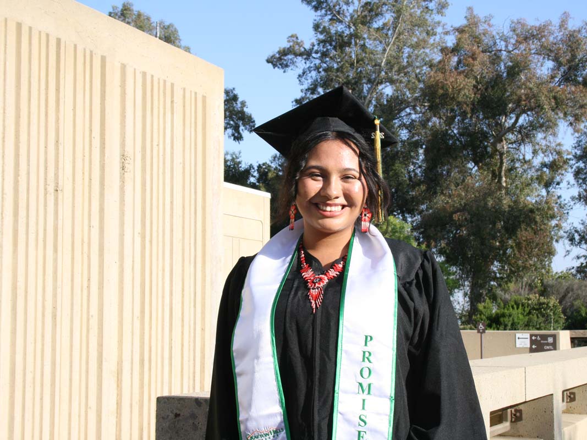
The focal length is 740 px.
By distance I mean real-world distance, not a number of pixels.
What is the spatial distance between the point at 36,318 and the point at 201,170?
246 cm

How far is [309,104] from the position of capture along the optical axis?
2.72 metres

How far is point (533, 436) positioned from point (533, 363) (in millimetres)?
539

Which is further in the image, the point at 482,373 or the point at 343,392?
the point at 482,373

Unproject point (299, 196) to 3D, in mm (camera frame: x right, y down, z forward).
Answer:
(19, -79, 2512)

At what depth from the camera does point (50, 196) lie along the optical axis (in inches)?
221

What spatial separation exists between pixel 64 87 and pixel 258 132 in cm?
340

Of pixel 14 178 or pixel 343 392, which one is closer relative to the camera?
pixel 343 392

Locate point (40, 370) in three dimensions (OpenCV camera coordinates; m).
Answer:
(-1.86, 1.11, 5.47)

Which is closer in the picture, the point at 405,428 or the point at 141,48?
the point at 405,428

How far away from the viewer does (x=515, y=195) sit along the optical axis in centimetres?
2902

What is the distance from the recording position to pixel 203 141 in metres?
7.41

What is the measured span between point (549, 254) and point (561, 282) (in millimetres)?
1169

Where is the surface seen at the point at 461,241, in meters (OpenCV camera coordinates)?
(6.43, 0.81, 28.39)

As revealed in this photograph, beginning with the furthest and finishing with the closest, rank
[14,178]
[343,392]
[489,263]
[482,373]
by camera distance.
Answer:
[489,263] > [14,178] > [482,373] > [343,392]

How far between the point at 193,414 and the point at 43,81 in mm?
3342

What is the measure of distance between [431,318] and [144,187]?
4630 millimetres

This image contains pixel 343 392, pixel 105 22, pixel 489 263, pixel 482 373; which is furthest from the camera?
pixel 489 263

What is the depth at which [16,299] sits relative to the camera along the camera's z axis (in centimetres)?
530

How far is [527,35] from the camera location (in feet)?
98.7

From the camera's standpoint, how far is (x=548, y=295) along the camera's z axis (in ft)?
92.9

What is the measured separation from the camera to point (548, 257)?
28.8 meters

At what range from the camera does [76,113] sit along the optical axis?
589 cm
